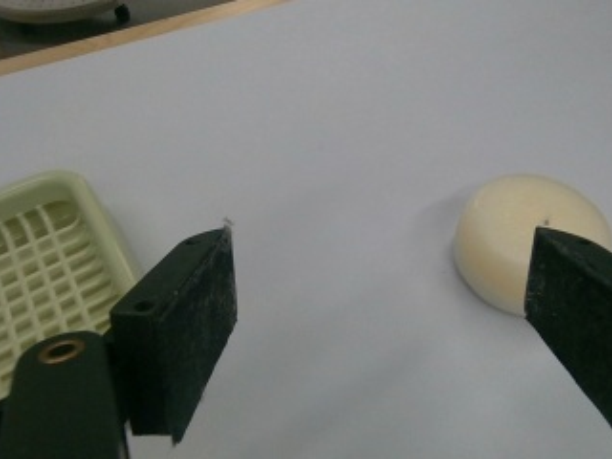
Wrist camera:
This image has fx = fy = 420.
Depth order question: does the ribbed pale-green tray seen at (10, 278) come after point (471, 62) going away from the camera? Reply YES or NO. NO
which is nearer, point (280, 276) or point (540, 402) Point (540, 402)
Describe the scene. Two dark gripper fingers reach over a pale table. A rounded cream object sits on the right, partly behind one finger, and a light green container with a grid pattern is on the left. The table's wooden edge shows at the top left, with part of another object beyond it.
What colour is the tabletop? The tabletop is a pale greyish white.
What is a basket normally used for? A basket is normally used for holding or carrying things.
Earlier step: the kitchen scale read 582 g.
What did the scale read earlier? The scale read 582 g.
